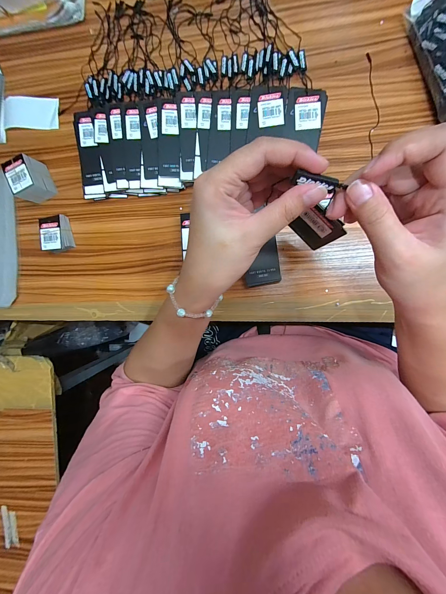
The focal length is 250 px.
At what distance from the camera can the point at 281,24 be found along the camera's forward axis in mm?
358

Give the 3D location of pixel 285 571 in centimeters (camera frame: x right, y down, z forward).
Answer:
(3.2, 14.1, 13.0)

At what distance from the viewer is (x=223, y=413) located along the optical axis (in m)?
0.232

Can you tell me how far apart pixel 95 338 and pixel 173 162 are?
1.591ft

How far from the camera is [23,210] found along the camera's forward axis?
428 millimetres

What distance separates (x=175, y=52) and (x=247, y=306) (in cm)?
39.8

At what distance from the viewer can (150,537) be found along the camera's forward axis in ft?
0.499

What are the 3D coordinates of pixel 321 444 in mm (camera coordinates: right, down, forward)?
(72, 108, 185)

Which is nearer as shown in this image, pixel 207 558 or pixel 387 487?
pixel 207 558

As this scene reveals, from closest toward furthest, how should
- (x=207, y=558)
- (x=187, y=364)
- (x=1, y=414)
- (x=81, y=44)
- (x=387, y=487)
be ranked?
(x=207, y=558) → (x=387, y=487) → (x=187, y=364) → (x=81, y=44) → (x=1, y=414)

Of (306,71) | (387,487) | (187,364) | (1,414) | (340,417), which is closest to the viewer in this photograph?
(387,487)

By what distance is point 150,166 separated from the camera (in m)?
0.374

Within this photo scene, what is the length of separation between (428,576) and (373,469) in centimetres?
6.7

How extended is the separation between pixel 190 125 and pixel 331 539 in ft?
1.477

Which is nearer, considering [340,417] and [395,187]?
[395,187]

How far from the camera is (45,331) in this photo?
1.770ft

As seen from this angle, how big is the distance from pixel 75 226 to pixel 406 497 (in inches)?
20.02

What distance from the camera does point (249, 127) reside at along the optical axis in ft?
1.162

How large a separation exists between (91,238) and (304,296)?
352mm

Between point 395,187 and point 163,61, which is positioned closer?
point 395,187

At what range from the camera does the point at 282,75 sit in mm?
358

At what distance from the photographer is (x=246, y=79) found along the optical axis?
14.37 inches

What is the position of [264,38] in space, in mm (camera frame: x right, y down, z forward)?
(60, -368, 361)
